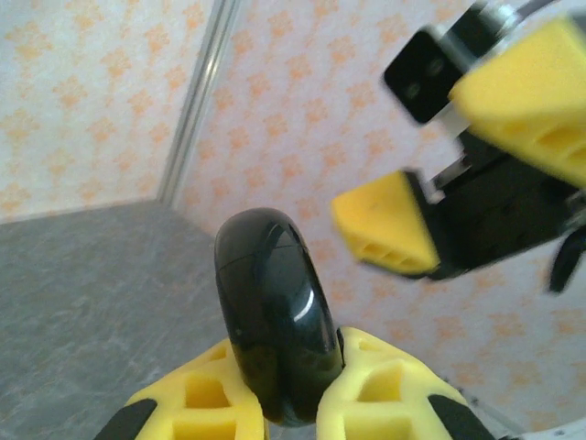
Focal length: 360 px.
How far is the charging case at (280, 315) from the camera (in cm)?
6.6
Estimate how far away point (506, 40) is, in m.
0.186
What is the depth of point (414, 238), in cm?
18.4
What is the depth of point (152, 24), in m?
0.644
